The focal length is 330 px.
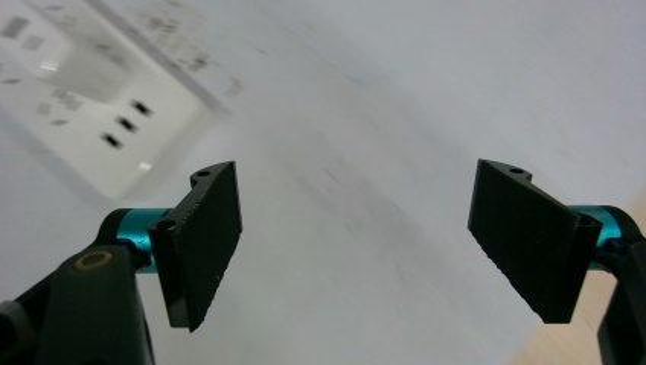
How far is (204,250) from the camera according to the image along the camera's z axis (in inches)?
3.17

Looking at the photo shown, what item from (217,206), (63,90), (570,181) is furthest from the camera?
(570,181)

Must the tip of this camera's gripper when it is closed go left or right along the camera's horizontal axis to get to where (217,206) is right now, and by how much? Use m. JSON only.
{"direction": "left", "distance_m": 0.037}

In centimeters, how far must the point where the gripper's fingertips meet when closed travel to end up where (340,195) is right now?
13.3

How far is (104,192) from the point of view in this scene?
21.3 cm

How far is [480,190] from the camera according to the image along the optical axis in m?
0.11

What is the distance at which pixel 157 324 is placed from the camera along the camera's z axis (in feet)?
0.77

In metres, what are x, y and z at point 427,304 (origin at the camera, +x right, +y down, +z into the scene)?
(0.076, 0.089, 0.240)

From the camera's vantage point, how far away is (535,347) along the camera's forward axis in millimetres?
254

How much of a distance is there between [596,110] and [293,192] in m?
0.24

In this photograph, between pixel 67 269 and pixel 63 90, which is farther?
pixel 63 90

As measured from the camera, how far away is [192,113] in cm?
21.9

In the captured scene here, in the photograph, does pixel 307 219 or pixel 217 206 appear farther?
pixel 307 219

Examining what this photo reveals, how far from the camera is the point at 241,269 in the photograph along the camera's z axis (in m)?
0.24

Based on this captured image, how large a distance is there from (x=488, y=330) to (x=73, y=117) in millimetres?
322

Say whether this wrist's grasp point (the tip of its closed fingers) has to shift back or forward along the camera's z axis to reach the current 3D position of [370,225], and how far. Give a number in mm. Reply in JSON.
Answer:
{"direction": "forward", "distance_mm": 131}

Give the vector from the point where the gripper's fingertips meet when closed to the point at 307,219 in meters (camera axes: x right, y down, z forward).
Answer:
(-0.020, 0.021, 0.131)

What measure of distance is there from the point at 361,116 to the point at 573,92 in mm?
167

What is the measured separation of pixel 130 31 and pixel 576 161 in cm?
35.5

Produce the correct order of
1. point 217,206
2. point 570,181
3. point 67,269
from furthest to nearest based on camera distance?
1. point 570,181
2. point 217,206
3. point 67,269

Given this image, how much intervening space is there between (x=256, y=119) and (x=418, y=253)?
0.511 ft

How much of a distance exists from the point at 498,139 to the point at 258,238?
0.643 ft

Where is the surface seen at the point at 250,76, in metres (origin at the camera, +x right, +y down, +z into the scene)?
(-0.055, -0.080, 0.251)

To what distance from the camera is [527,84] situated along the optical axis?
10.08 inches

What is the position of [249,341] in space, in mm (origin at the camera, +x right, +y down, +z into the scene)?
(-52, 114, 235)

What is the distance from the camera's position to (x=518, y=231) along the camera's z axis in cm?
8.6

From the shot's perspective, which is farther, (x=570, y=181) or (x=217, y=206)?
(x=570, y=181)
